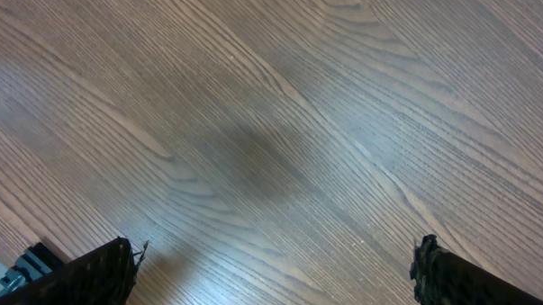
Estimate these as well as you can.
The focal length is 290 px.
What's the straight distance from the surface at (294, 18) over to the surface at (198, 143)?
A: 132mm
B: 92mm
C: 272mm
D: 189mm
D
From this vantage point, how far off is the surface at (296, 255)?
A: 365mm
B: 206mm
A
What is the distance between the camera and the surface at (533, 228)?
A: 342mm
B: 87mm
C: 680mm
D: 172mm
A
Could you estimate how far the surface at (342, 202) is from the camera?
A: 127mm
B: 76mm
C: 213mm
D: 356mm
D
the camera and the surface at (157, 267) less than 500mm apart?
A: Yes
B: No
A
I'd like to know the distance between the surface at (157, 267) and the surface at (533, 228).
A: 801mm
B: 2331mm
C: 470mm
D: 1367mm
C
